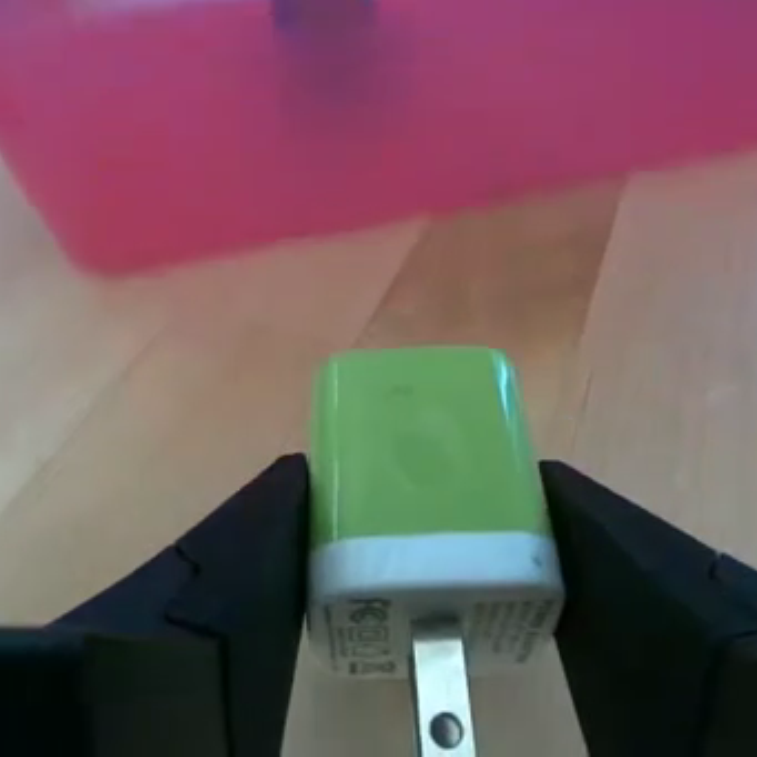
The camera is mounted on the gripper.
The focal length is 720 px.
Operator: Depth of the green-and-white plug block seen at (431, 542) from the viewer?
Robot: From the viewpoint of this photo, the green-and-white plug block seen at (431, 542) is 87 mm away.
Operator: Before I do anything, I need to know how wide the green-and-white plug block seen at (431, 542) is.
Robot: Side to side, the width of the green-and-white plug block seen at (431, 542) is about 29 mm.
